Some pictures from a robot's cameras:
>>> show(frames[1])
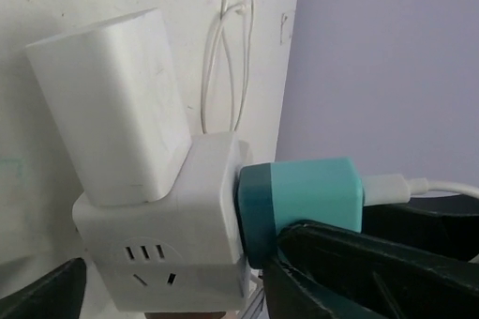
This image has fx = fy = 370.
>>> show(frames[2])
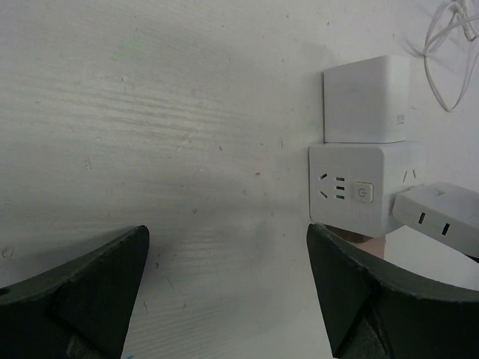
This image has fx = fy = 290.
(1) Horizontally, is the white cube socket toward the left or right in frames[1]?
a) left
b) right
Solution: a) left
